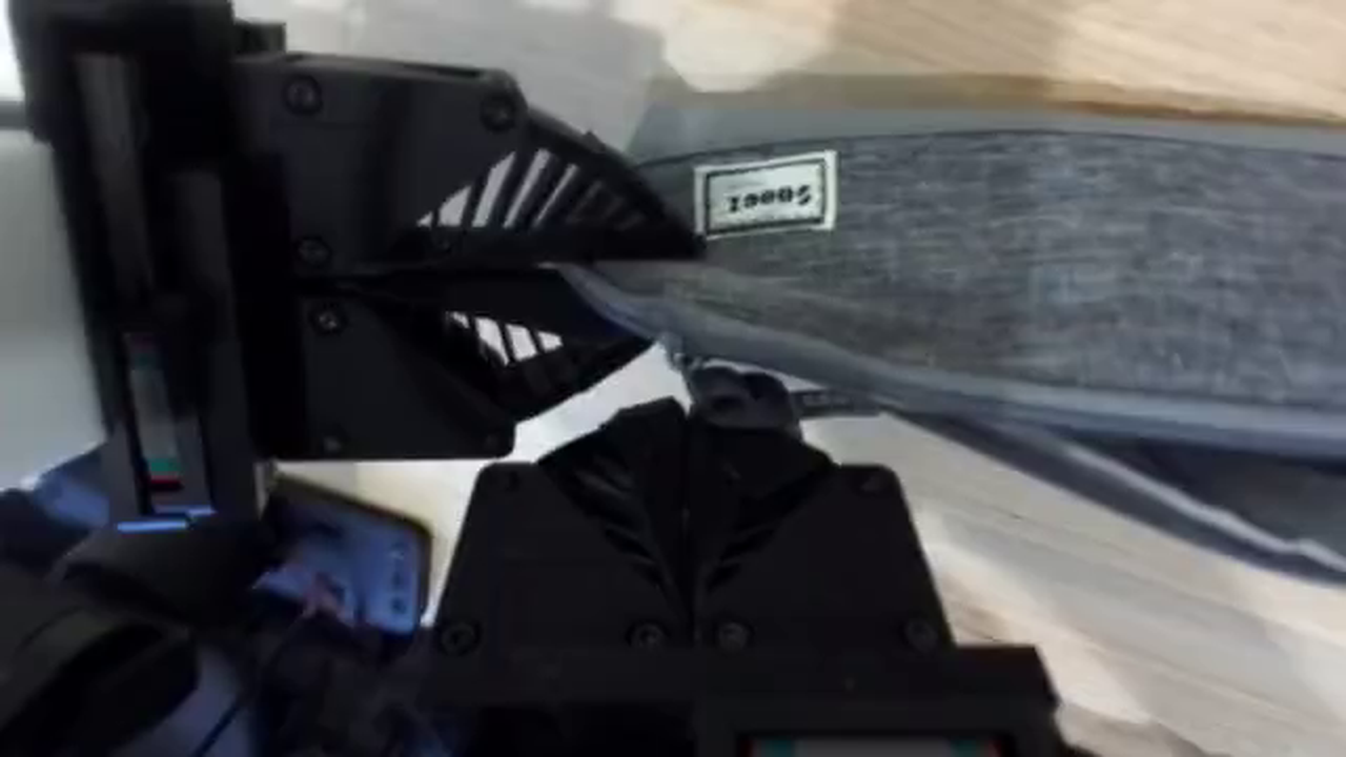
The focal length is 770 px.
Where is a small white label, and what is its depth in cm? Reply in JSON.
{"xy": [764, 196], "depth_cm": 19.6}
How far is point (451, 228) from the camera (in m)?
0.17
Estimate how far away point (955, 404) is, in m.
0.15
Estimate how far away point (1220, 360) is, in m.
0.15
